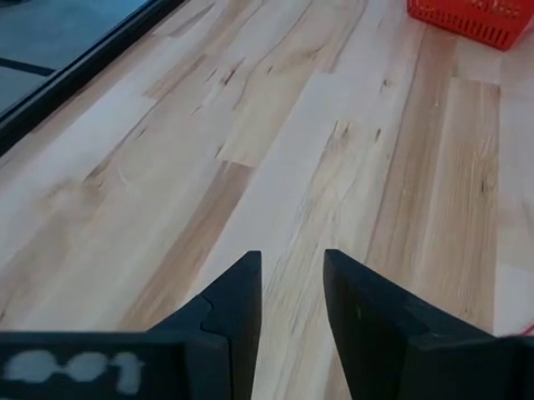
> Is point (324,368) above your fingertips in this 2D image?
No
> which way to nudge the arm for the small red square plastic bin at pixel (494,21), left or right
Right
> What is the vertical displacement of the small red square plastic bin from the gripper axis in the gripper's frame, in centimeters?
10.6 cm up
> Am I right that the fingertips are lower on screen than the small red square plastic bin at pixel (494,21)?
Yes
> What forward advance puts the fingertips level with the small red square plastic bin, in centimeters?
30.4 cm
